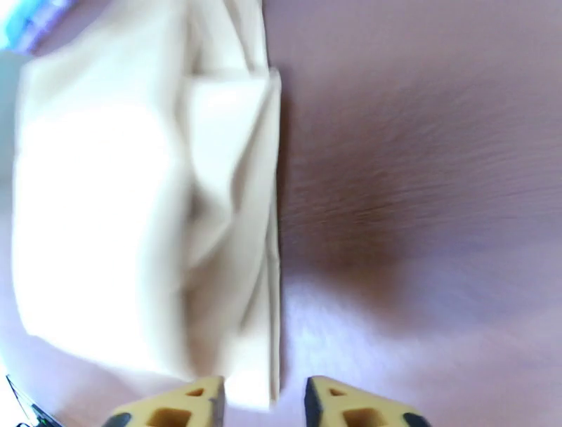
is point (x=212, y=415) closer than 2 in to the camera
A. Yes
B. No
B
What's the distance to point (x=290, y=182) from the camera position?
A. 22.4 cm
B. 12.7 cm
B
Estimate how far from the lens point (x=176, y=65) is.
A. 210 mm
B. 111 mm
B
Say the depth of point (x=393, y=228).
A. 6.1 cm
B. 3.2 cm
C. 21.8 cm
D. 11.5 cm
D
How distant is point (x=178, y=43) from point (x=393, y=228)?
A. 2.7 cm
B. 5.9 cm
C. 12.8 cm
C
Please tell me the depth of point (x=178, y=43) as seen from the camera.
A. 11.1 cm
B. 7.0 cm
A
